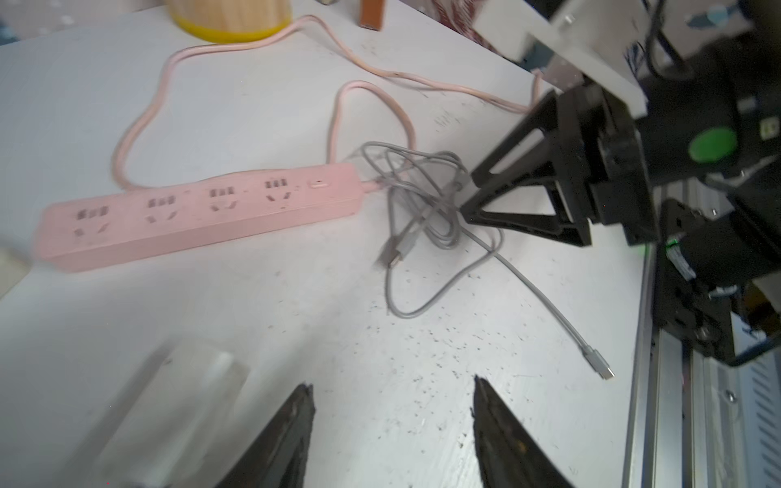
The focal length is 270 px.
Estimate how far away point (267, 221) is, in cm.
23.0
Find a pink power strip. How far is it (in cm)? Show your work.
Pixel: (104, 231)
Edge pixels: (192, 183), (203, 244)
Size in the image = sqrt((203 - 192)^2 + (244 - 183)^2) = 62 px
Real size: about 4.7 cm
Depth = focal length * real size / size in the image = 270 * 4.7 / 62 = 20.5 cm
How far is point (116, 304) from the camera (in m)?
0.195
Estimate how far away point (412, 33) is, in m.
0.490
